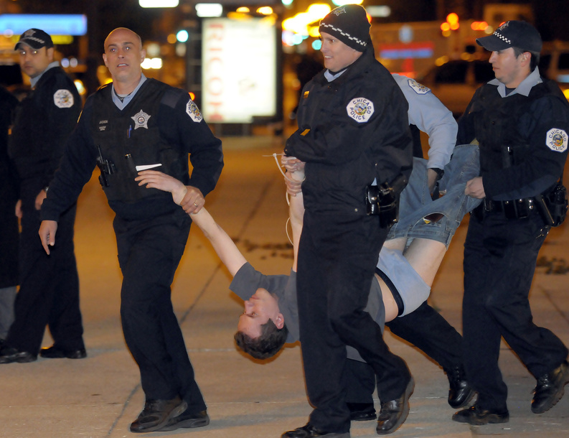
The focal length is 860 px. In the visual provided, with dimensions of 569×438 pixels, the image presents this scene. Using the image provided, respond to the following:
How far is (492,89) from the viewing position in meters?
4.47

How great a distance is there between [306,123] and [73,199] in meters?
1.48

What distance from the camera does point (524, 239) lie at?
4.30 metres

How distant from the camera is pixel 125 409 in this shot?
4.77m

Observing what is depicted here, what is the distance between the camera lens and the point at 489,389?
4359mm

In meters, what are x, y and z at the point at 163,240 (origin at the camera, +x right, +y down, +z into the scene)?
(-0.61, 0.11, 4.34)

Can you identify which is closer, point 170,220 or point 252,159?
point 170,220

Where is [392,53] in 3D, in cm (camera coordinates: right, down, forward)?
(445, -684, 3547)

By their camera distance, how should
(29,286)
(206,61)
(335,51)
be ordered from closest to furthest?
(335,51)
(29,286)
(206,61)

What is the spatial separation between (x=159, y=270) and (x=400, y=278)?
122 cm

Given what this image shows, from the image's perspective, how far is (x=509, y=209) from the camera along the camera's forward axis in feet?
14.1

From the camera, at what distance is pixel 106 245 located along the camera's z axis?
9.49 metres

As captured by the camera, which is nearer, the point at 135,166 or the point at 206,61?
the point at 135,166

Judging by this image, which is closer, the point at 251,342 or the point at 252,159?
the point at 251,342

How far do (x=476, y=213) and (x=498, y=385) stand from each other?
886 mm

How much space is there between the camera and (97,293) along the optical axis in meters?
7.55

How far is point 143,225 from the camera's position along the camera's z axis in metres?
4.39

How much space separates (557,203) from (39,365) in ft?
11.1

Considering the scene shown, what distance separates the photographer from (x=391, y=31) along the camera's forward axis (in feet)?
118

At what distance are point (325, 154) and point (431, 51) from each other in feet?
109

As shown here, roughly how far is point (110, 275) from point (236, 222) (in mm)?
2587

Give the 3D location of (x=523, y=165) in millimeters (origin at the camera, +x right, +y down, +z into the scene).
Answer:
(1172, -262, 4207)

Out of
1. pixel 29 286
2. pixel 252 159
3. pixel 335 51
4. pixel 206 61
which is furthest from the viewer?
pixel 206 61
